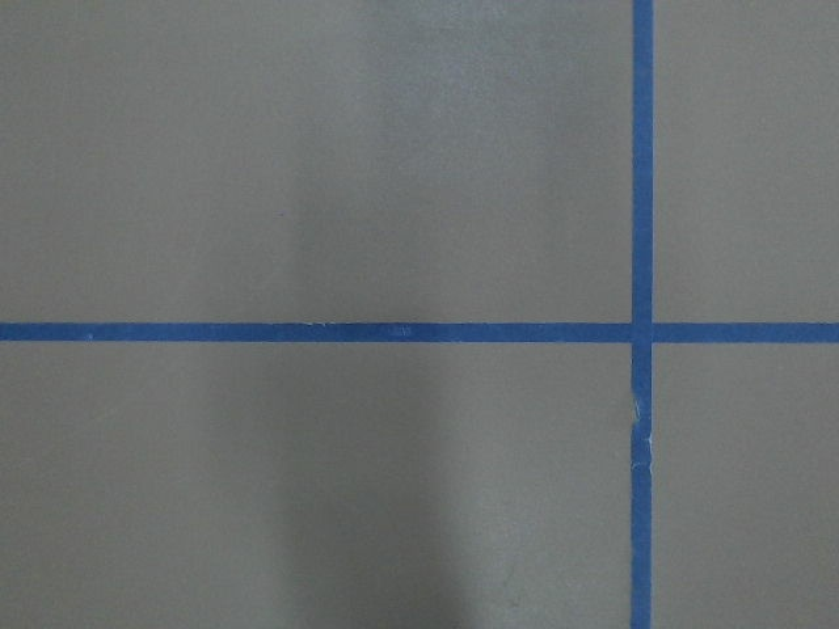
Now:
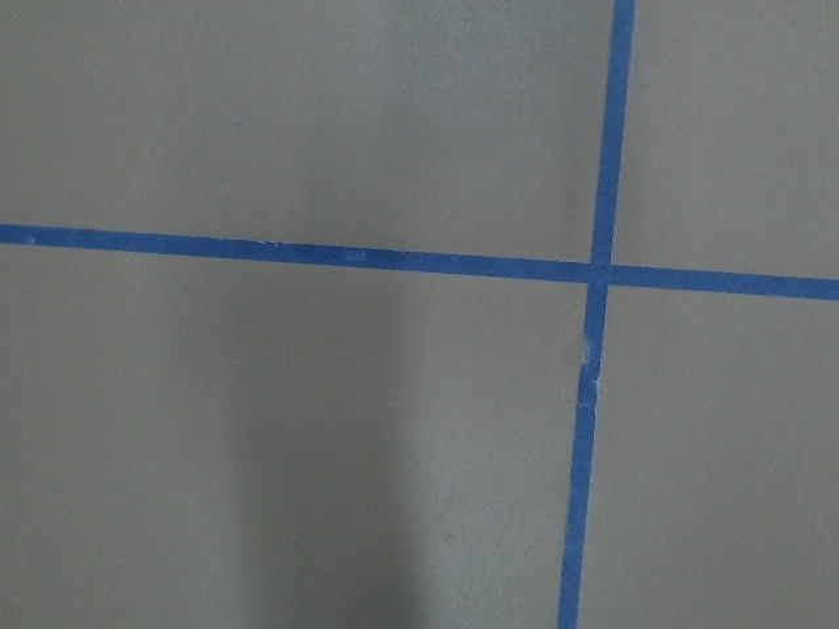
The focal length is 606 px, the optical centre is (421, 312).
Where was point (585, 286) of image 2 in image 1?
[629, 346]
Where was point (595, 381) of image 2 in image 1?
[648, 440]
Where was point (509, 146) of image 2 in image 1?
[543, 215]
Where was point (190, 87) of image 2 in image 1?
[234, 181]
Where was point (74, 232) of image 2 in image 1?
[129, 326]
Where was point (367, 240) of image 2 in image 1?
[412, 315]
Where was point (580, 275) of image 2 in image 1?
[623, 335]
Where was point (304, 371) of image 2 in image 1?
[358, 447]
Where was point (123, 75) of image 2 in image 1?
[170, 175]
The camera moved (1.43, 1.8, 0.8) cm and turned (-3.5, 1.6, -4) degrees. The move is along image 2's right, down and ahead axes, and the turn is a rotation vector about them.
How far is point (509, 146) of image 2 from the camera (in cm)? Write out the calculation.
Same point in image 1: (543, 215)
Lens distortion: small
Corrected for the turn = (543, 215) rotated by (3.5, -1.6, 4) degrees = (535, 186)
Disparity in y = 186 - 146 = 40 px
Pixels from centre = 186 - 312 = -126 px
Depth = (focal length * move down - pixels from centre * move ahead) / disparity = (606 * 1.8 - (-126) * 0.8) / 40 = (1090.8 - (-100.8)) / 40 = 1191.6 / 40 = 29.8 cm
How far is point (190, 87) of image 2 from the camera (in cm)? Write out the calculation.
Same point in image 1: (234, 181)
Lens distortion: small
Corrected for the turn = (234, 181) rotated by (3.5, -1.6, 4) degrees = (223, 127)
Disparity in y = 127 - 87 = 40 px
Pixels from centre = 127 - 312 = -185 px
Depth = (focal length * move down - pixels from centre * move ahead) / disparity = (606 * 1.8 - (-185) * 0.8) / 40 = (1090.8 - (-148)) / 40 = 1238.8 / 40 = 31.0 cm
